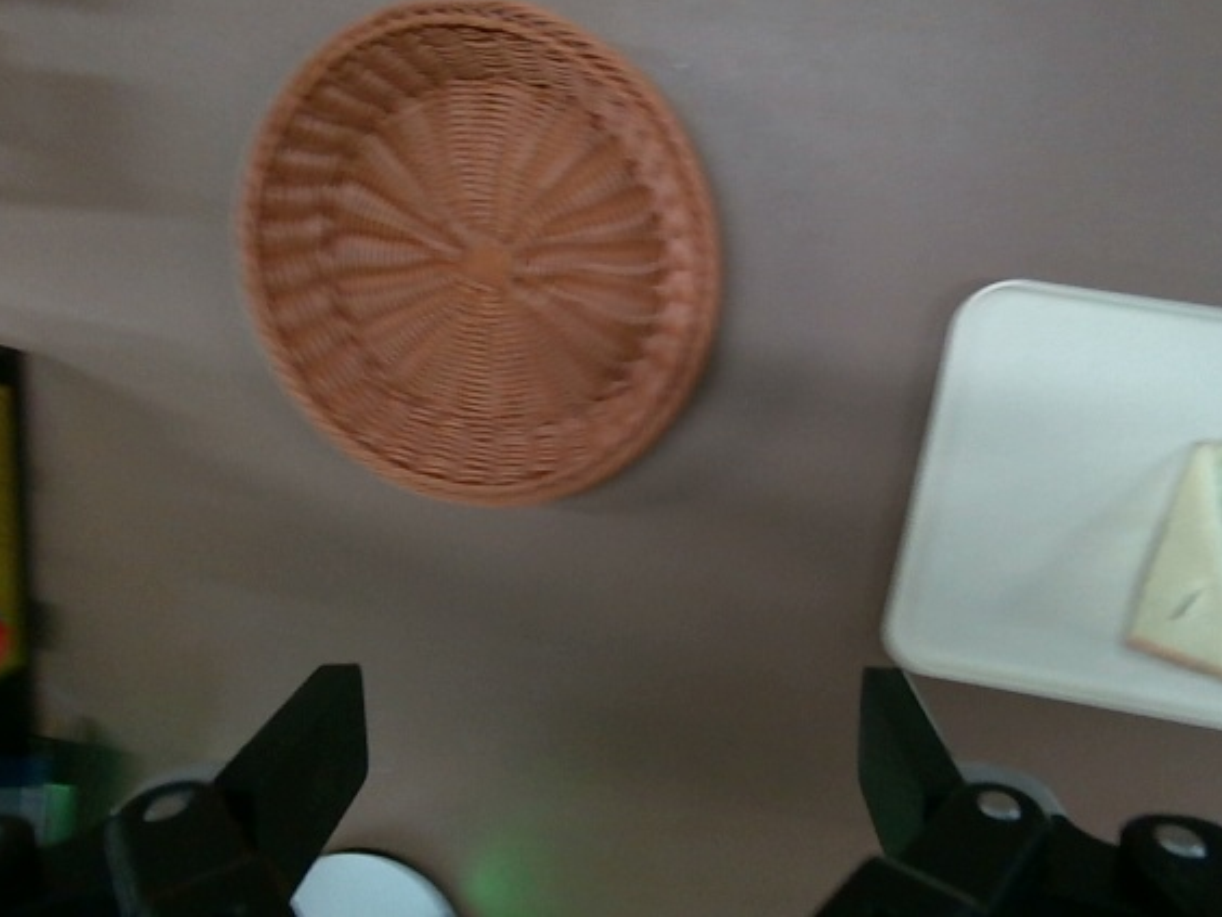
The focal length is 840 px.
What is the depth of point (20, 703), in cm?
67.1
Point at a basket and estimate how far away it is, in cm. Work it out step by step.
Position in the image: (475, 228)
Opposite edges: (446, 1), (514, 504)
Size in pixels = √((514 − 446)² + (504 − 1)²) = 508 px
True size ≈ 28.8 cm
Depth = focal length × true size / size in pixels = 840 × 28.8 / 508 = 47.6 cm
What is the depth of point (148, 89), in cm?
54.2
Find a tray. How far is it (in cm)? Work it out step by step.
Position in the image: (1077, 395)
Opposite edges: (1122, 709), (1195, 306)
Size in pixels = √((1195 − 1122)² + (709 − 306)²) = 410 px
True size ≈ 26.9 cm
Depth = focal length × true size / size in pixels = 840 × 26.9 / 410 = 55.1 cm
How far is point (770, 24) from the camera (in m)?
0.48
